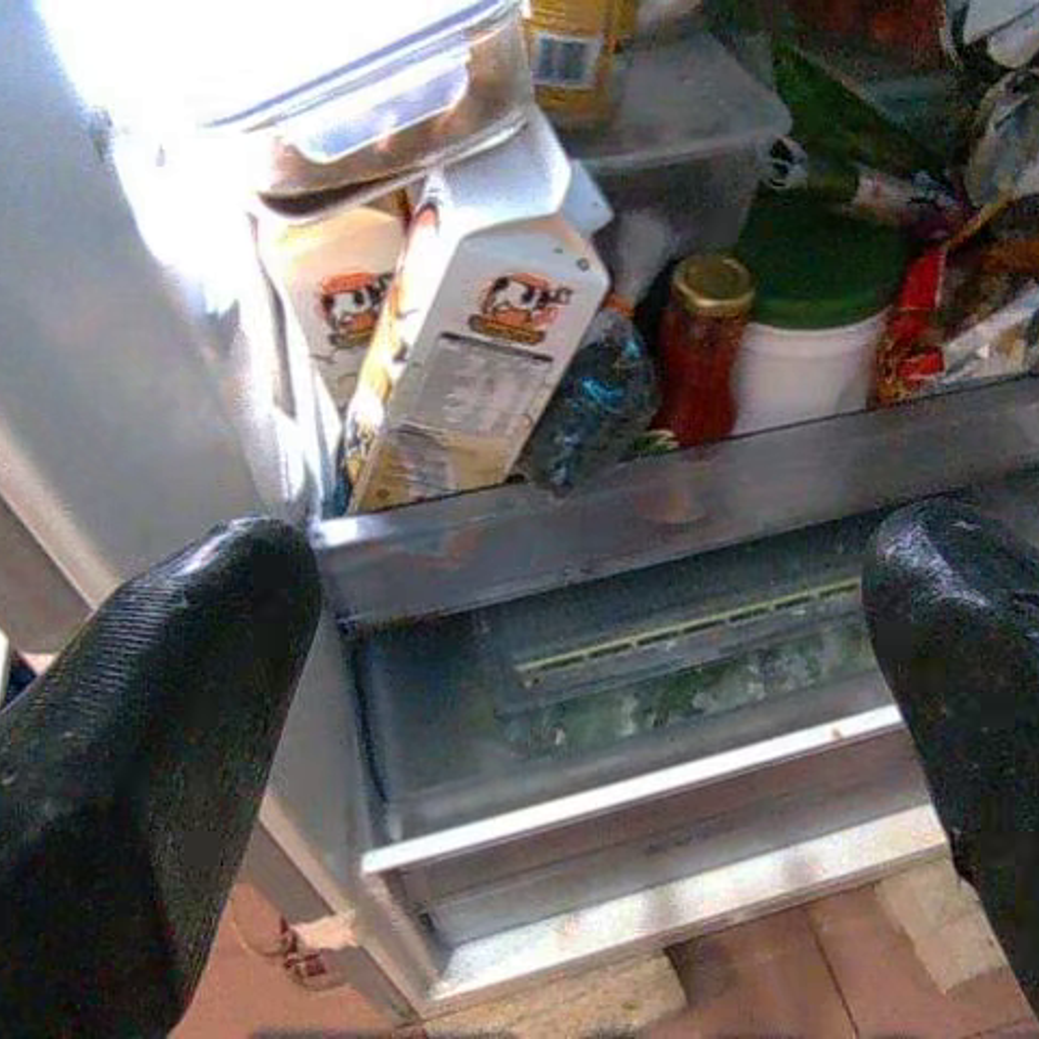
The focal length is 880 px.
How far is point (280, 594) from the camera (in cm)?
9.2
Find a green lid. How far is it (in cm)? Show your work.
Location: (825, 269)
Edge pixels: (739, 246), (893, 297)
Size in pixels = √((893 − 739)² + (297 − 246)²) = 162 px
Physical size ≈ 7.9 cm
Distance from the camera = focal length × physical size ÷ size in pixels = 880 × 7.9 ÷ 162 = 42.9 cm
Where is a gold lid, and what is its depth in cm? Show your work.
Location: (715, 286)
Edge pixels: (672, 285), (754, 285)
Size in pixels = 754 − 672 = 82 px
Physical size ≈ 3.7 cm
Distance from the camera = focal length × physical size ÷ size in pixels = 880 × 3.7 ÷ 82 = 39.7 cm
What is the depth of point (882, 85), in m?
0.443
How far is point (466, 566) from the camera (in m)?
0.457
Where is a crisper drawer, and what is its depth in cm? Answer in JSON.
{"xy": [537, 806], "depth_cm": 45.4}
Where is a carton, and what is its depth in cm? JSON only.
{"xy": [498, 286], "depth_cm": 34.6}
